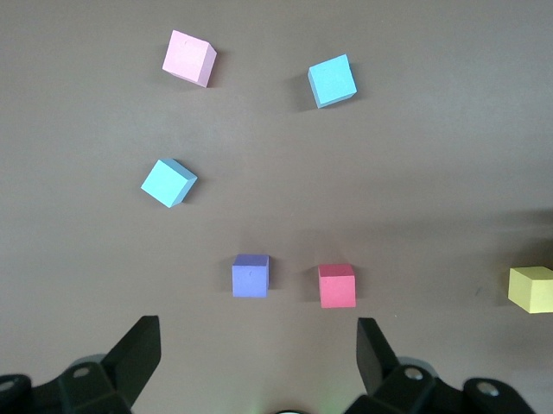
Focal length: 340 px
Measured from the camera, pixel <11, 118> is 617 millimeters away.
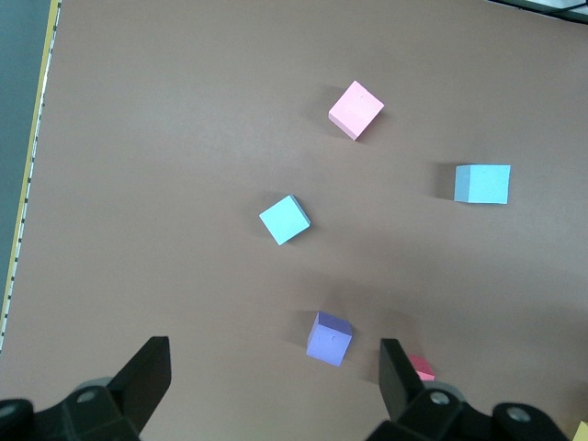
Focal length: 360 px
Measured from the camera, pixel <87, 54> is 632 millimeters away.
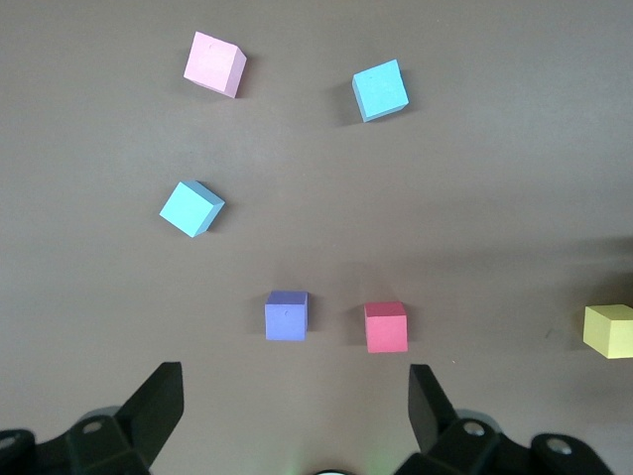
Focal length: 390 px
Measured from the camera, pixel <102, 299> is 664 millimeters away.
